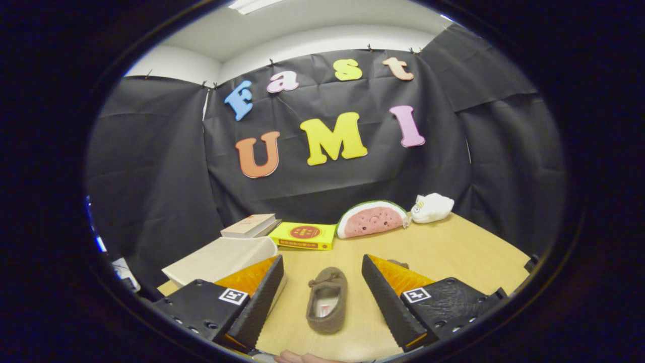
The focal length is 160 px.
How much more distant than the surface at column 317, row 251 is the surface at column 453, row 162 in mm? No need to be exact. 255 mm behind.
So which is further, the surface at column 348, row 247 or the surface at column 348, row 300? The surface at column 348, row 247 lies farther out.
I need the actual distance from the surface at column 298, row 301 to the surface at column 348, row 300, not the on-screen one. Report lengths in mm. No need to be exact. Straight line: 117 mm.
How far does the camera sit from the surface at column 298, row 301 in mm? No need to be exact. The depth is 277 mm.
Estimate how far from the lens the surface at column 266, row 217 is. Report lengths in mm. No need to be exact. It's 756 mm away.
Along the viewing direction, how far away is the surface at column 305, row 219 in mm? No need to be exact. It's roughly 958 mm from the lens.
